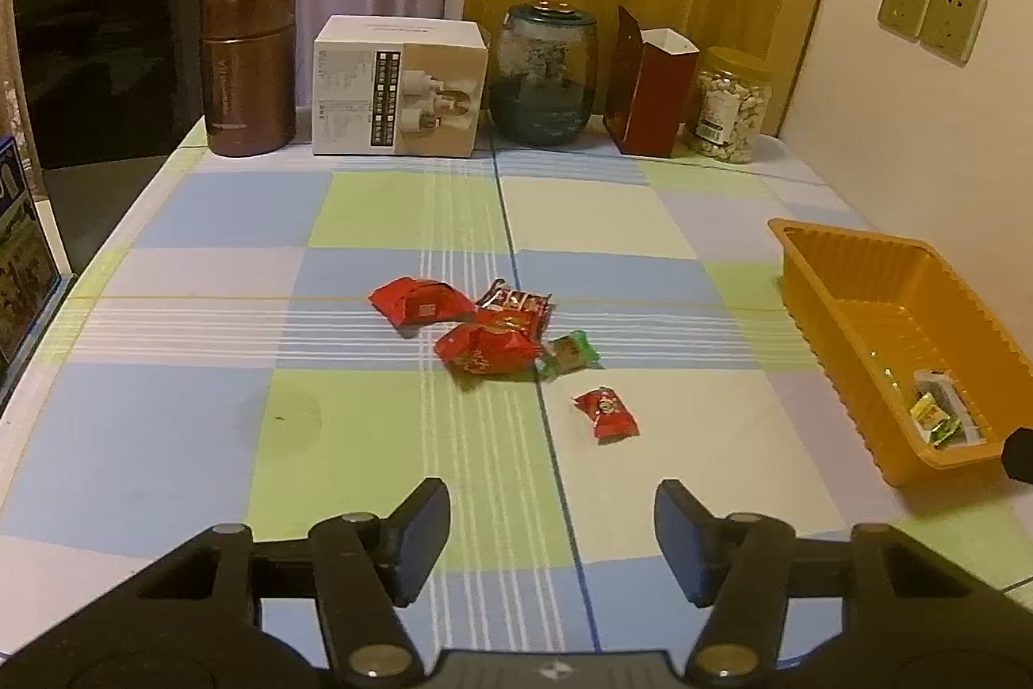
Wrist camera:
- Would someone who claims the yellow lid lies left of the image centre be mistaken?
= yes
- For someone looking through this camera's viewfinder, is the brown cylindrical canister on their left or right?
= left
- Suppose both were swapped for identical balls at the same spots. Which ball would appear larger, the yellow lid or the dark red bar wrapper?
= the dark red bar wrapper
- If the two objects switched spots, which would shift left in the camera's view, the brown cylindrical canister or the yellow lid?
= the yellow lid
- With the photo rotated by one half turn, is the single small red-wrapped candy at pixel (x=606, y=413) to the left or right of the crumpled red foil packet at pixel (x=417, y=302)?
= left
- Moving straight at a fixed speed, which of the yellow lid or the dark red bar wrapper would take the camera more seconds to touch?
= the yellow lid
